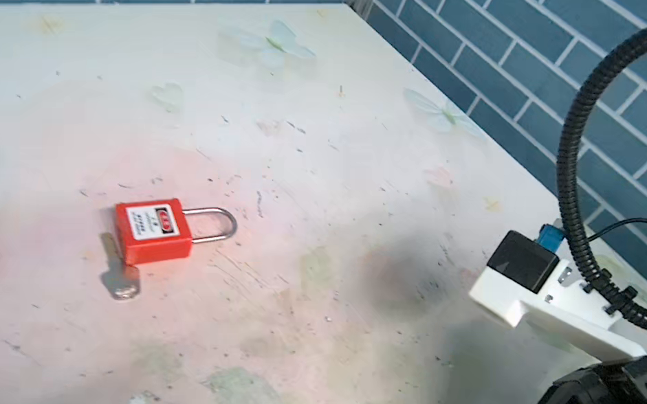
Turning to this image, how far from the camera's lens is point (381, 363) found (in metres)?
0.331

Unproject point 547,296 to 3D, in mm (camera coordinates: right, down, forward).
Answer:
(126, 52, 270)

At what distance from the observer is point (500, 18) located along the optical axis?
67.2 centimetres

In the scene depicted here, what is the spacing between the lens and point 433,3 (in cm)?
73.7

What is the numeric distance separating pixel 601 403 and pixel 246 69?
17.19 inches

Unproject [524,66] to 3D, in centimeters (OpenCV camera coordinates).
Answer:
(26.6, -16.4, 66.0)

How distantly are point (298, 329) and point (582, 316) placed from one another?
174 mm

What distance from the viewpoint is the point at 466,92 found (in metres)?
0.728

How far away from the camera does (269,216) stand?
386 mm

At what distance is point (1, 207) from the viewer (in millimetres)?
299

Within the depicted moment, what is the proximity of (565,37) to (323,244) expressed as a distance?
17.18 inches

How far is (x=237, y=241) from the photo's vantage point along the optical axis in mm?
356

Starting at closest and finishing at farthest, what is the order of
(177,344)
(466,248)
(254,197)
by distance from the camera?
(177,344)
(254,197)
(466,248)

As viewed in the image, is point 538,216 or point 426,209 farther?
point 538,216

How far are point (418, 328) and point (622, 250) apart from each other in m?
0.397

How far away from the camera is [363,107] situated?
1.857 ft

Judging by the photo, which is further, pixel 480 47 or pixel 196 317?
pixel 480 47

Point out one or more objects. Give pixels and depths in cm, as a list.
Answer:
- red padlock (153, 231): 30.8 cm
